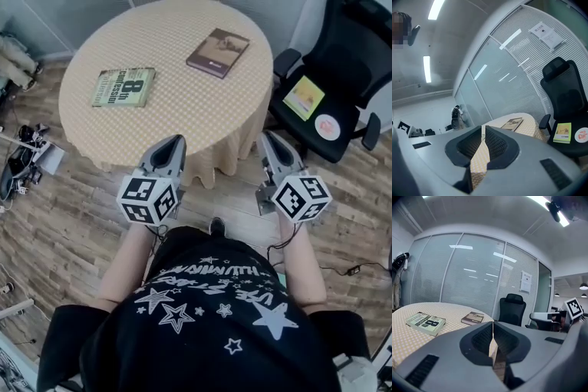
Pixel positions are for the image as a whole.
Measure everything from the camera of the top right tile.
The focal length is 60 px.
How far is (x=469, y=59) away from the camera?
1494 mm

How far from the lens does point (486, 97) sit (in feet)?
4.51

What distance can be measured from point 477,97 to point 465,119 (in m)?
1.54

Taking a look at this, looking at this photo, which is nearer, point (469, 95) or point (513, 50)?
point (513, 50)

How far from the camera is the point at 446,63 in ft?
6.23

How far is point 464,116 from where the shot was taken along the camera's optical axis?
2.50 m

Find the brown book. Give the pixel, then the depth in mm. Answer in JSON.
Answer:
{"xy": [512, 123], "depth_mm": 507}

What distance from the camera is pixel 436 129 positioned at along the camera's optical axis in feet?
6.24

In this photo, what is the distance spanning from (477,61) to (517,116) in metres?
1.48

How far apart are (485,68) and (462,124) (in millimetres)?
2346

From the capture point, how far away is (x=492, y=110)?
1346 mm

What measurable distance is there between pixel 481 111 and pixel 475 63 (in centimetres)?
133.2

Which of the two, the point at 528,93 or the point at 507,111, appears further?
the point at 507,111

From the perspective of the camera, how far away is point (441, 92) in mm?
2367

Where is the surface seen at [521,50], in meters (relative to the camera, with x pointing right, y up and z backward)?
(0.518, 0.728, -0.707)

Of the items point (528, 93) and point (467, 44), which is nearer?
point (528, 93)

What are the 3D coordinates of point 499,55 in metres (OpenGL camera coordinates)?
(0.194, 0.806, -0.956)

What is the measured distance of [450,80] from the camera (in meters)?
2.50
